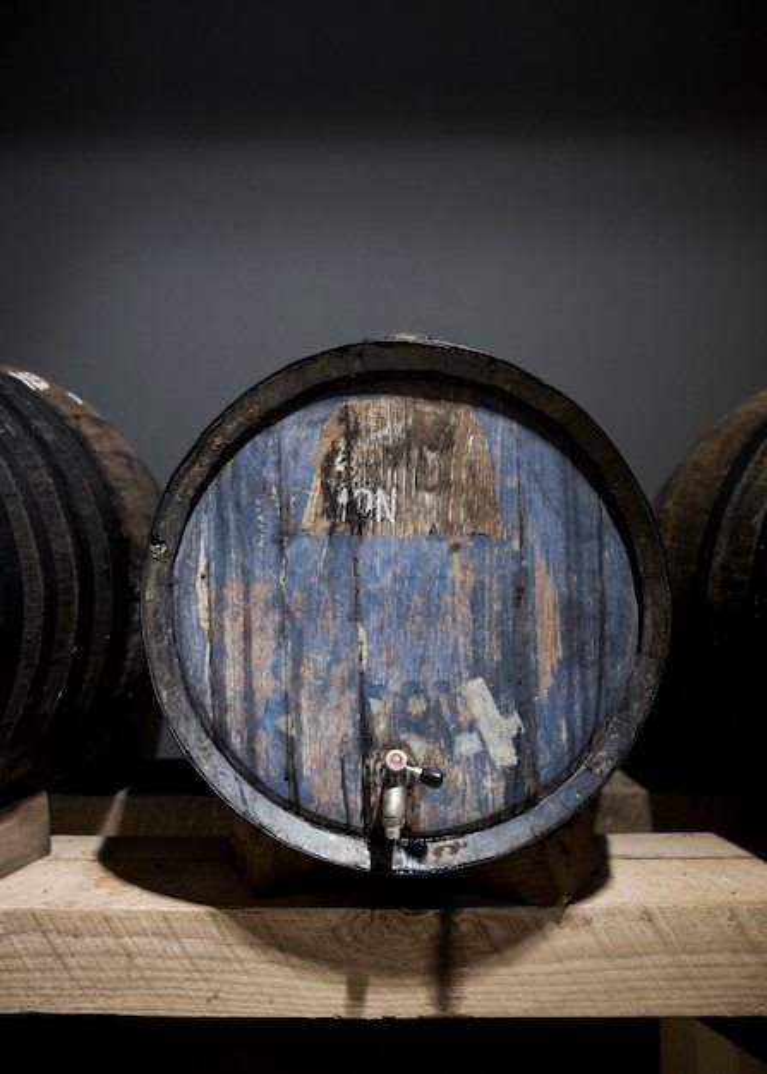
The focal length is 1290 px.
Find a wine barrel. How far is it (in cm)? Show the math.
Pixel: (405, 604)
Endpoints: (349, 347), (457, 867)
Size in pixels = sqrt((457 - 349)**2 + (867 - 347)**2) = 531 px
Actual size ~ 56.6 cm
Depth = focal length * actual size / size in pixels = 1290 * 56.6 / 531 = 137.5 cm
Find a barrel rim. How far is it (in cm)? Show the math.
Pixel: (359, 373)
Endpoints: (277, 373), (555, 826)
Size in pixels = sqrt((555 - 277)**2 + (826 - 373)**2) = 532 px
Actual size ~ 56.2 cm
Depth = focal length * actual size / size in pixels = 1290 * 56.2 / 532 = 136.3 cm
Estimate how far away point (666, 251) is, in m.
1.958
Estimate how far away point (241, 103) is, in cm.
195.5
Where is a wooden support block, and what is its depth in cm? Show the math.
Pixel: (488, 879)
Endpoints: (241, 872), (601, 862)
Size in pixels = sqrt((601 - 241)**2 + (872 - 862)**2) = 360 px
Actual size ~ 41.4 cm
Depth = focal length * actual size / size in pixels = 1290 * 41.4 / 360 = 148.3 cm
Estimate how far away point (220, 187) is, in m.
1.966
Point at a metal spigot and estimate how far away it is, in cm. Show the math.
Pixel: (400, 790)
Endpoints: (386, 838), (405, 754)
Size in pixels = sqrt((405 - 386)**2 + (838 - 754)**2) = 86 px
Actual size ~ 8.9 cm
Depth = focal length * actual size / size in pixels = 1290 * 8.9 / 86 = 133.5 cm
